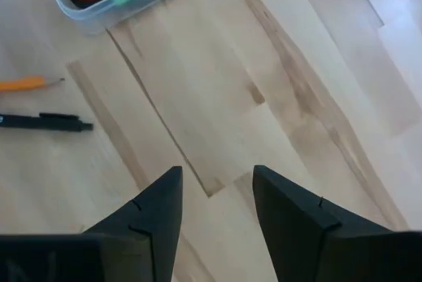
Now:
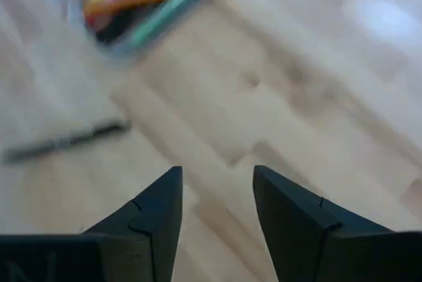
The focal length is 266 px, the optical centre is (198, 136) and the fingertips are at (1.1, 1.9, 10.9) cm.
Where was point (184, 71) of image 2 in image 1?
[175, 60]
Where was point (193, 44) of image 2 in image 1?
[194, 26]
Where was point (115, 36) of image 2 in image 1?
out of view
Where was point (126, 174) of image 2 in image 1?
[77, 182]
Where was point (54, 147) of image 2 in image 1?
out of view
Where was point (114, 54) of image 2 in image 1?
[86, 12]
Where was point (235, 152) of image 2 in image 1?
[213, 184]
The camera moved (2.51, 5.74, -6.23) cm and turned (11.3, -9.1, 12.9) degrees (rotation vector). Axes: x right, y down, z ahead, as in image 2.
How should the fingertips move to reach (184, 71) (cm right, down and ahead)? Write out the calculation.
Match in image 1: (175, 60)
Lens distortion: small
With the camera's turn undone = (175, 60) rotated by (-11.3, 9.1, -12.9) degrees = (207, 116)
Disparity in y = 116 - 71 = 45 px
Pixels from centre = 116 - 136 = -20 px
Depth = (focal length × move down - pixels from centre × move ahead) / disparity = (266 × 5.74 - (-20) × (-6.23)) / 45 = (1526.84 - 124.6) / 45 = 1402.24 / 45 = 31.2 cm
Right of the camera = (x - centre x) × depth / focal length = (184 - 198) × 31.2 / 266 = -1.6 cm
Down from the camera = (y - centre y) × depth / focal length = (71 - 136) × 31.2 / 266 = -7.6 cm
Offset = (right, down, depth) - fingertips = (-1.6, -7.6, 31.2) - (1.1, 1.9, 10.9) = (-2.7, -9.5, 20.3) cm
Between the fingers? no
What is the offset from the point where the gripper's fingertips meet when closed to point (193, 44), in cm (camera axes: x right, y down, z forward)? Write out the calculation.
Match in image 1: (194, 26)
Lens distortion: small
With the camera's turn undone = (194, 26) rotated by (-11.3, 9.1, -12.9) degrees = (218, 82)
Disparity in y = 82 - 44 = 38 px
Pixels from centre = 82 - 136 = -54 px
Depth = (focal length × move down - pixels from centre × move ahead) / disparity = (266 × 5.74 - (-54) × (-6.23)) / 38 = (1526.84 - 336.42) / 38 = 1190.42 / 38 = 31.3 cm
Right of the camera = (x - centre x) × depth / focal length = (193 - 198) × 31.3 / 266 = -0.6 cm
Down from the camera = (y - centre y) × depth / focal length = (44 - 136) × 31.3 / 266 = -10.8 cm
Offset = (right, down, depth) - fingertips = (-0.6, -10.8, 31.3) - (1.1, 1.9, 10.9) = (-1.7, -12.7, 20.4) cm
Between the fingers? no
